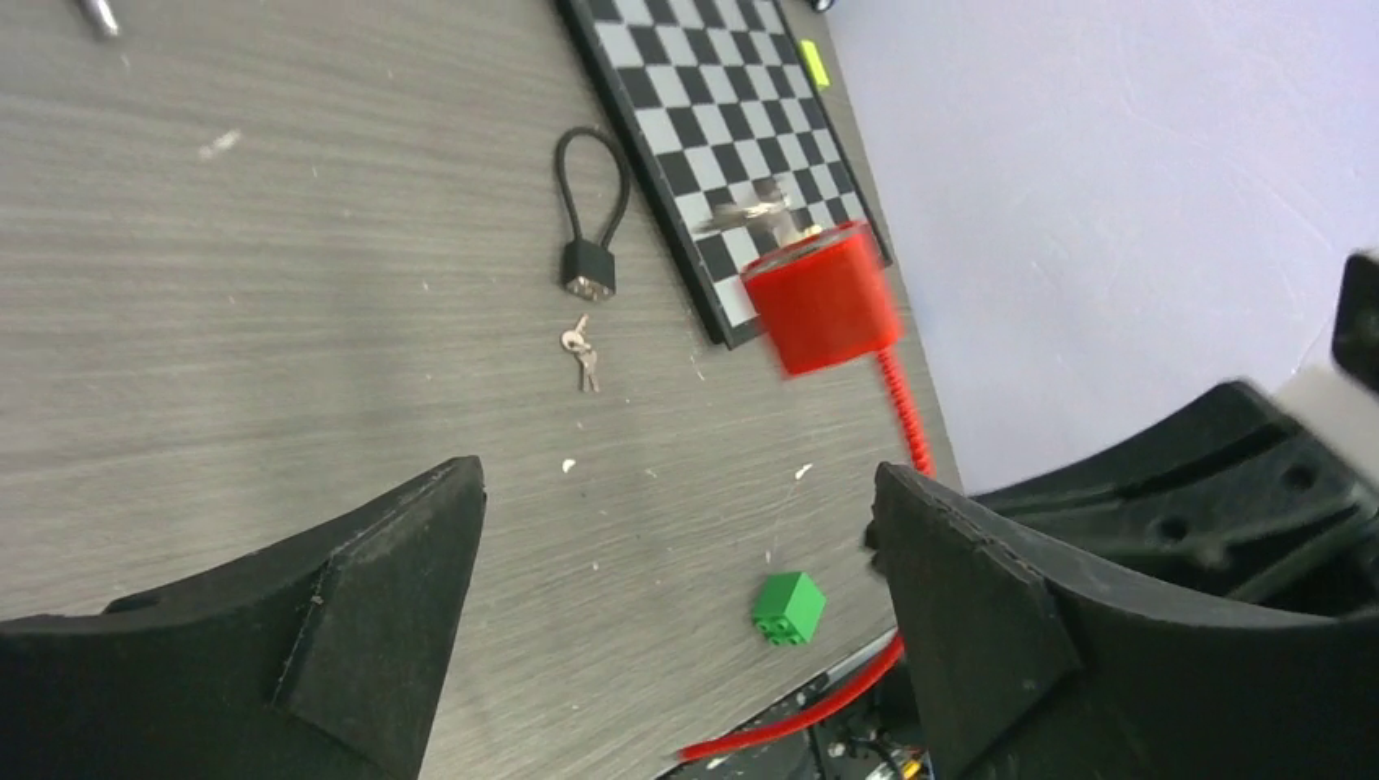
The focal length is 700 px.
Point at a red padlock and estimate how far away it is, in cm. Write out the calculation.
Location: (817, 285)
Endpoints: (761, 322), (883, 278)
Span in pixels = √((883 - 761)² + (322 - 278)²) = 130 px
True span ≈ 3.2 cm
Depth = focal length × true span / span in pixels = 700 × 3.2 / 130 = 17.2 cm
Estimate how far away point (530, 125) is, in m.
0.478
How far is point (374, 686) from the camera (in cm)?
9.6
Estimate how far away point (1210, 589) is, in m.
0.191
